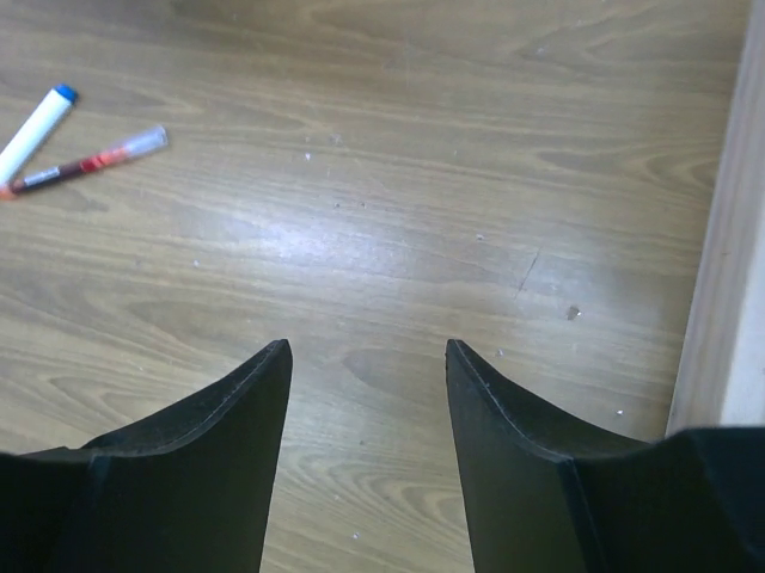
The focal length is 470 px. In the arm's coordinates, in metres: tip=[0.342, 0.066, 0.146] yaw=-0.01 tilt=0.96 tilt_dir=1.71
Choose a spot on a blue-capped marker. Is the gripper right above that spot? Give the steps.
Blue-capped marker: pixel (60, 100)
Going straight down, the gripper lands at: (424, 337)
Error right in the image ≈ -0.259 m
Error up in the image ≈ 0.171 m
Image right, in the arm's axes = (cos(yaw), sin(yaw)) = (cos(-0.01), sin(-0.01)) = (1.000, -0.010)
Image up, in the arm's axes = (-sin(yaw), cos(yaw)) = (0.010, 1.000)
Move = error right * image right + error up * image up = -0.259 * (1.000, -0.010) + 0.171 * (0.010, 1.000) = (-0.257, 0.174) m
New position = tip + move = (0.342, 0.066) + (-0.257, 0.174) = (0.085, 0.240) m
Length of the move = sqrt((-0.257)^2 + 0.174^2) = 0.310 m
Lined up (within 0.02 m)? 0.310 >= 0.02, so no
